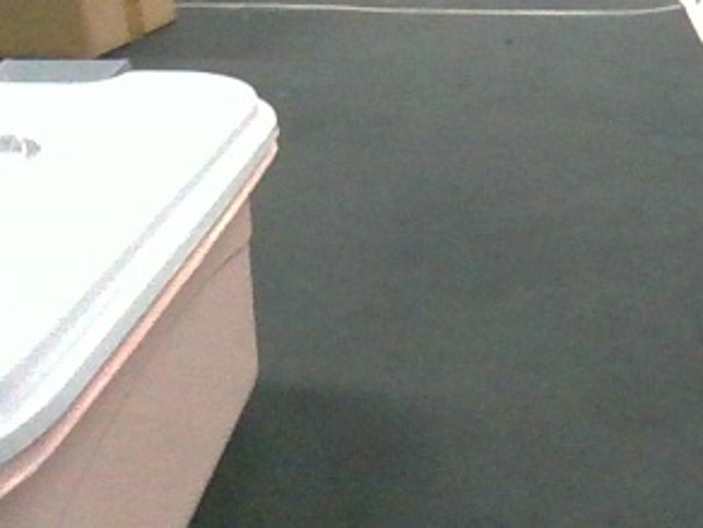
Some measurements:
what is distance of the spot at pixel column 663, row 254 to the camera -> 683 mm
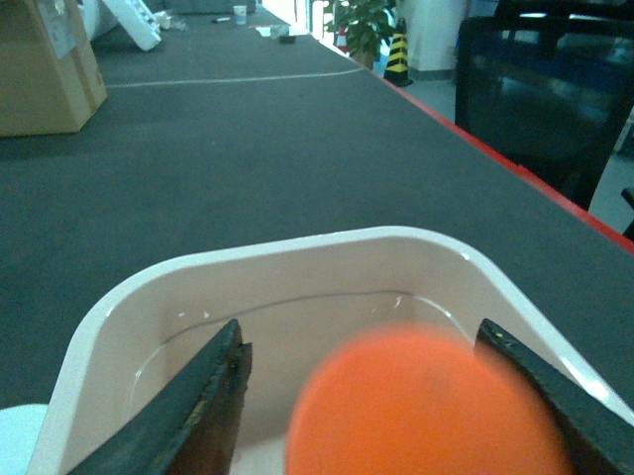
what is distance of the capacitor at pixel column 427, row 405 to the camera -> 69 mm
